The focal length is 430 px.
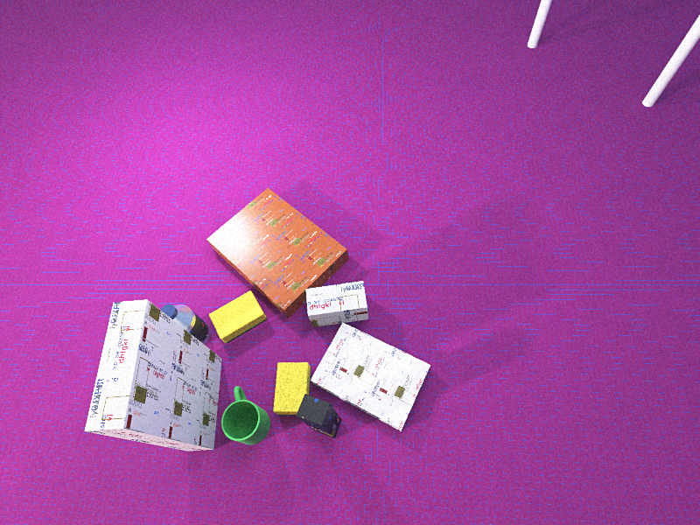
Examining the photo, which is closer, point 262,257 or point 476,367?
point 476,367

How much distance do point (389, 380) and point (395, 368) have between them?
0.025 meters

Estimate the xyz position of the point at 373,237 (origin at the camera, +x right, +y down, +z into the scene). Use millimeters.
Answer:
(57, -61, 1050)

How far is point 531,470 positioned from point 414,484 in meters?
0.218

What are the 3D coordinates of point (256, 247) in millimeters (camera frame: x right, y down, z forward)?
(-219, -36, 1004)

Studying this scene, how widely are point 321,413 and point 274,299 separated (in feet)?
1.063

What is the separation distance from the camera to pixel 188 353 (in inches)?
30.32

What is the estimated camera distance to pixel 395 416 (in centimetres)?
82.5

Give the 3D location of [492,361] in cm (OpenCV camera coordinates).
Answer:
(29.5, 20.6, 88.8)

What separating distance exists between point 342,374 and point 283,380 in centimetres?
12.1

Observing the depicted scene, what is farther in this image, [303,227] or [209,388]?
[303,227]

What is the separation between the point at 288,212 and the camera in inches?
41.11

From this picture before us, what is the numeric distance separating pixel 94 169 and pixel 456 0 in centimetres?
129.3

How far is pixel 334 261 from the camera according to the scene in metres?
0.971

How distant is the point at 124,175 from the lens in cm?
120.9

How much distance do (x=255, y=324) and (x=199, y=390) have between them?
194 millimetres

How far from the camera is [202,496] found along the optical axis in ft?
2.661

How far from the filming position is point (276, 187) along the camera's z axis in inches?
45.14

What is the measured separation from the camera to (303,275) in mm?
960

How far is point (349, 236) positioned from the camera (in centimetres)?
105.7
